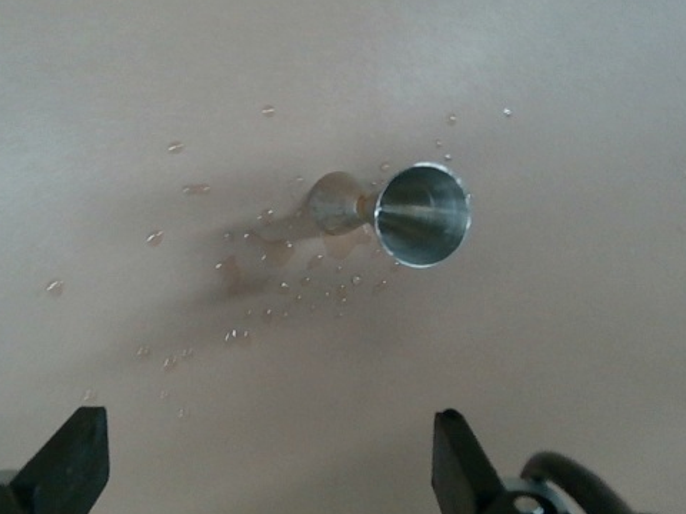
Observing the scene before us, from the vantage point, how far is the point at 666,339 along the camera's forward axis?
0.479 meters

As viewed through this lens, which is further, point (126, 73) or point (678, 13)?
point (678, 13)

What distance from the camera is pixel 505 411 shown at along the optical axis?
0.429 m

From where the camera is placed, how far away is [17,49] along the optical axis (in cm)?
28.4

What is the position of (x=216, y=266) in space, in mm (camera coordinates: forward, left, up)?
(338, 78, -6)

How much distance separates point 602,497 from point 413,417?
29.8 centimetres

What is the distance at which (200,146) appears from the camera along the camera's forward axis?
325mm

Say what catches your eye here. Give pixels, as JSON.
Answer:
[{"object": "silvery jigger", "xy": [422, 213]}]

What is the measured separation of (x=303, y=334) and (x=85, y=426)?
223 mm

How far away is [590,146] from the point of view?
0.427 m

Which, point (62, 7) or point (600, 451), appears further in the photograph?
point (600, 451)

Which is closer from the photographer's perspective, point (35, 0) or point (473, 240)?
point (35, 0)

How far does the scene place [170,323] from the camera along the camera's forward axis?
333 mm

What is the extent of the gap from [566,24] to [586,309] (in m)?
0.215

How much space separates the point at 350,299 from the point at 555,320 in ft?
0.556

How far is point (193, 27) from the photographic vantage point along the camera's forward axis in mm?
315

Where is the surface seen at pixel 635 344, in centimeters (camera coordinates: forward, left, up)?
(46.7, -23.6, -7.1)

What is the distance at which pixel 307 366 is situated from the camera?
1.209 feet
